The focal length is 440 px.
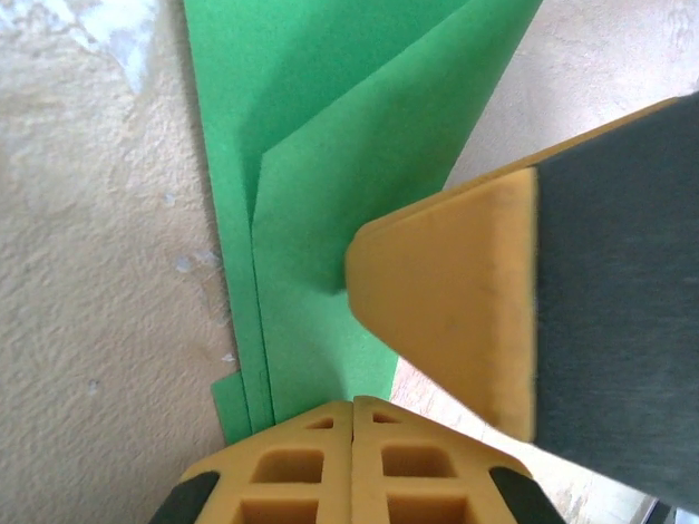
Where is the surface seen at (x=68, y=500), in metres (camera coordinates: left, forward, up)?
(0.040, 0.061, -0.034)

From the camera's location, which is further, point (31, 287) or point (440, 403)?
point (440, 403)

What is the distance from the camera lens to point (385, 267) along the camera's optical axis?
0.072 m

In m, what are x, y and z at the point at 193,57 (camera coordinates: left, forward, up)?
(0.023, 0.062, 0.030)

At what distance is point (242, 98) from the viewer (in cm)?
6.8

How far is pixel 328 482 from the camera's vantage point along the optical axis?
6.1cm

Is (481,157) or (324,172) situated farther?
(481,157)

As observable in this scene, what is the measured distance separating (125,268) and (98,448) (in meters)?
0.027

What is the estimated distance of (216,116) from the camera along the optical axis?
6.6cm

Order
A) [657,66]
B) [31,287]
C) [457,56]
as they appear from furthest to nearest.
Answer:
1. [657,66]
2. [457,56]
3. [31,287]

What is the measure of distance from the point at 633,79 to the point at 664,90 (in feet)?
0.175

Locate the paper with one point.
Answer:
[330, 162]

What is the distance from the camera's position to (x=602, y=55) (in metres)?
0.164

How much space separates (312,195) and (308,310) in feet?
0.071

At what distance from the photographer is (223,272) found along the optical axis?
2.83 inches

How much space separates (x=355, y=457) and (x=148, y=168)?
0.053 meters

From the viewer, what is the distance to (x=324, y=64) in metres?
0.078

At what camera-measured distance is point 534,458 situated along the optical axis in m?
0.175
